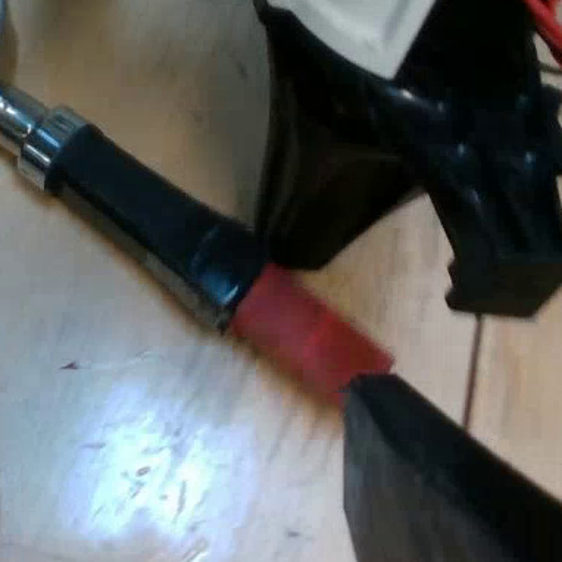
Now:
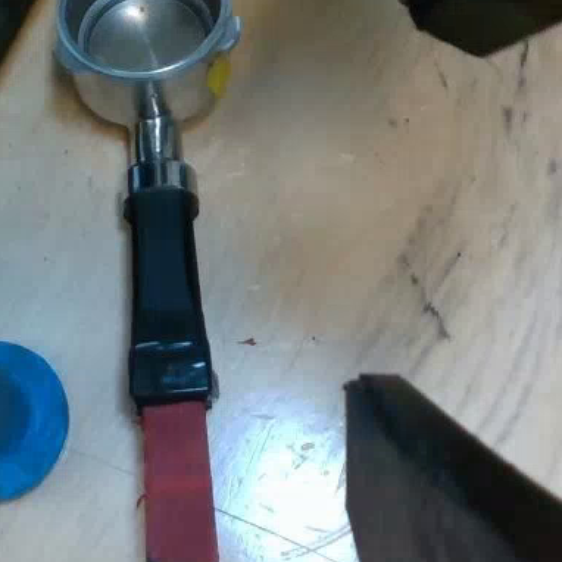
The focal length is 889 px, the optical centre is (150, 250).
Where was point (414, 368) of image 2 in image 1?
[242, 372]
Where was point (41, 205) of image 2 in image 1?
out of view
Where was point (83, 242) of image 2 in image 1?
out of view
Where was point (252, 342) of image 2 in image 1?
[73, 366]
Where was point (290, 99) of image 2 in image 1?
[88, 98]
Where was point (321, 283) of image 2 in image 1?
[140, 293]
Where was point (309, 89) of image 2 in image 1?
[107, 86]
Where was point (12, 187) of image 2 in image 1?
out of view
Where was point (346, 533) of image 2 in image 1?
[191, 558]
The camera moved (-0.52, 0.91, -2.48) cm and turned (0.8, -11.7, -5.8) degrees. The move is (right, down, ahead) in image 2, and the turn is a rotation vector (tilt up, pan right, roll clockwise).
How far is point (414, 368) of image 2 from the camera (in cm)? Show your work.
Same point in image 1: (242, 372)
Lens distortion: small
Corrected for the turn = (242, 372) rotated by (-0.8, 11.7, 5.8) degrees = (418, 409)
Disparity in y = 409 - 368 = 41 px
Pixels from centre = 409 - 250 = 159 px
Depth = (focal length × move down - pixels from centre × move ahead) / disparity = (889 × 0.91 - 159 × (-2.48)) / 41 = (808.99 - (-394.32)) / 41 = 1203.31 / 41 = 29.3 cm
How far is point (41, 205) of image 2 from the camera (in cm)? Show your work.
Same point in image 1: out of view, so can't triangulate
Estimated depth ≈ 31.9 cm
